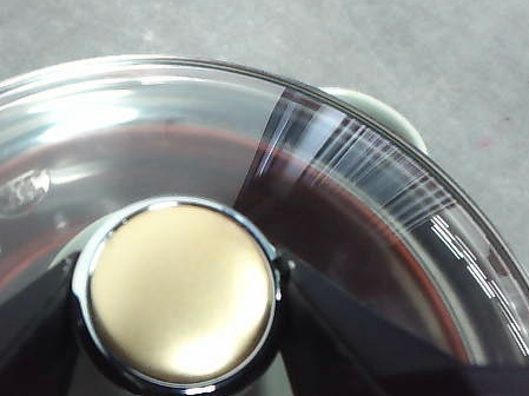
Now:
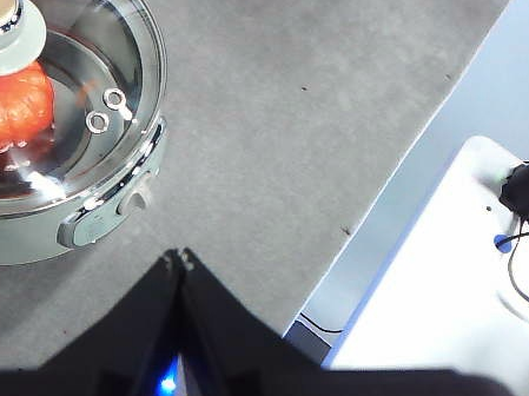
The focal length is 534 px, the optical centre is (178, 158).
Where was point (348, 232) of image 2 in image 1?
out of view
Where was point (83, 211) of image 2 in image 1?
out of view
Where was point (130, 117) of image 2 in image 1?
out of view
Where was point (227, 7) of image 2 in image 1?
[463, 162]
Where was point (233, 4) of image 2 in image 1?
[471, 156]
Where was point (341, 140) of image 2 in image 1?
out of view
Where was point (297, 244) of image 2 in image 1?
out of view
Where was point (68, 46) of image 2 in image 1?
hidden
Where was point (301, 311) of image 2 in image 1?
out of view
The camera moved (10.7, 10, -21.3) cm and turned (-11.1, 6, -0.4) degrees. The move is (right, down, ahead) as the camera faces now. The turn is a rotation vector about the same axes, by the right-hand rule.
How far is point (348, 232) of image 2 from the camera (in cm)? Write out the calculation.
Match in image 1: out of view, so can't triangulate
Depth by eye ≈ 52.0 cm
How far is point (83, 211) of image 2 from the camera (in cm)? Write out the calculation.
Match in image 1: out of view, so can't triangulate
Depth by eye ≈ 37.0 cm
